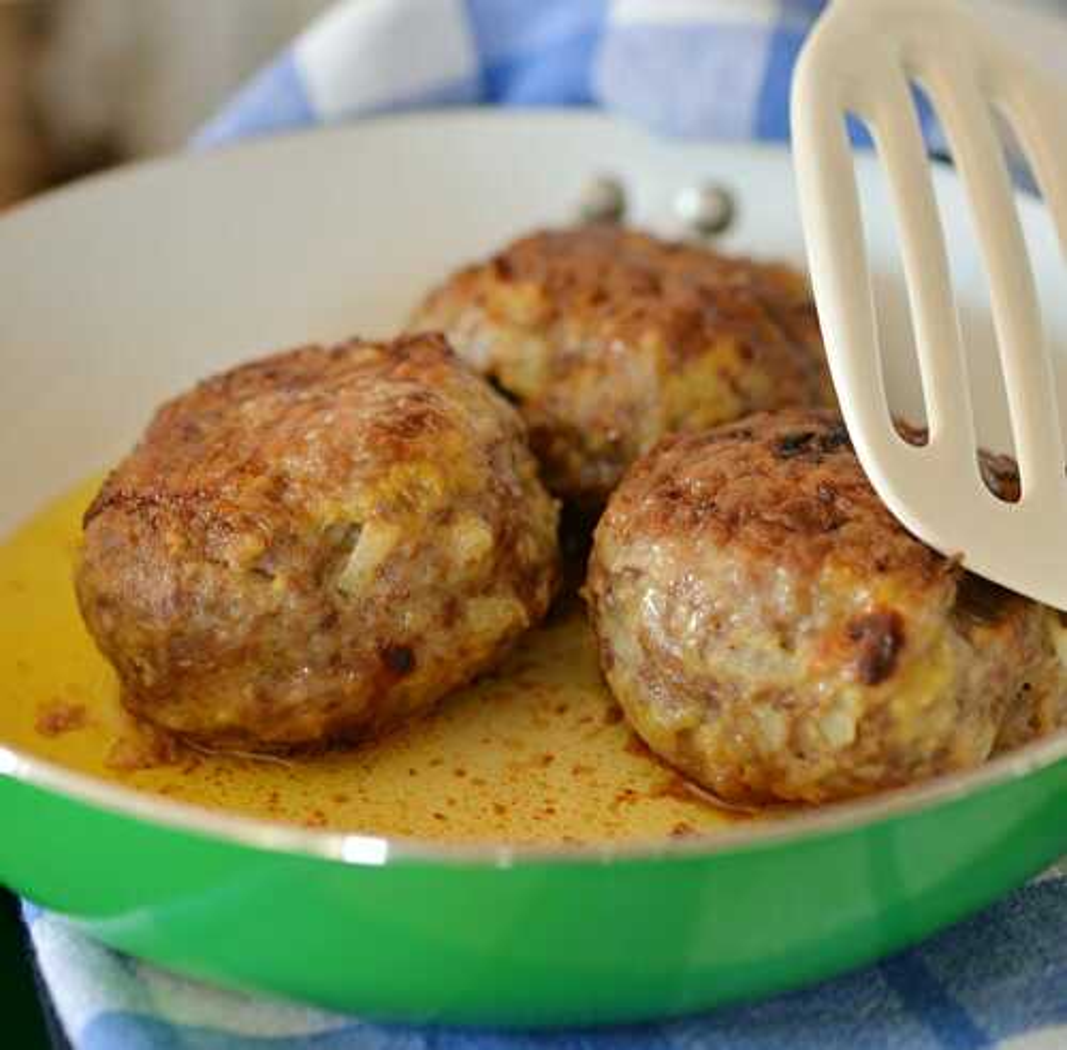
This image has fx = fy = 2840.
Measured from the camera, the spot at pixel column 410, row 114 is 66.8cm away.
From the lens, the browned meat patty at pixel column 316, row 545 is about 47.9cm away.
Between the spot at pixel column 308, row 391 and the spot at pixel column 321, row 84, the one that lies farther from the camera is the spot at pixel column 321, row 84.
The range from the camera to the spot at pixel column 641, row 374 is 53.4cm.
